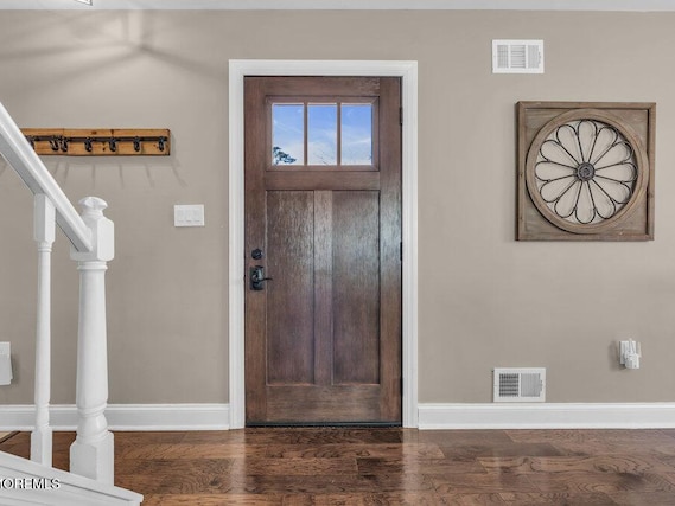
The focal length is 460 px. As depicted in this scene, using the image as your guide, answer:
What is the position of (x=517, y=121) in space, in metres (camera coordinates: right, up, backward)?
(1.00, 0.73, -2.58)

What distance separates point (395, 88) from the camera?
258 centimetres

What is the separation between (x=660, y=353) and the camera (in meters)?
2.63

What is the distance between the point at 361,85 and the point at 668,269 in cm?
202

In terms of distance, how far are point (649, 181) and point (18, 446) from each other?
3615 mm

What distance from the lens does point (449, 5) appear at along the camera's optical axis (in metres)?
2.55

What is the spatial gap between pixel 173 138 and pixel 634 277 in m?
2.70

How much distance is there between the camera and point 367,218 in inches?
102

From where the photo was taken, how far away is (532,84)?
2.59 meters

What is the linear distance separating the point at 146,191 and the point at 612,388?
2836 mm

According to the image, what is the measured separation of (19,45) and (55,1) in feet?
1.03

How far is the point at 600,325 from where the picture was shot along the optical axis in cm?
262

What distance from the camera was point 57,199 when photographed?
1.23 metres

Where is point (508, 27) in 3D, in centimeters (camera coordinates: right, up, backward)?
(95, 126, -259)

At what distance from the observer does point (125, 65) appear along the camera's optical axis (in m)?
2.50

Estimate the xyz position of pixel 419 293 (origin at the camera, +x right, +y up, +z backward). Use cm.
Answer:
(46, -23, -259)

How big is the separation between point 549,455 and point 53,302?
2699 mm

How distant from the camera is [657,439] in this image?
244 centimetres
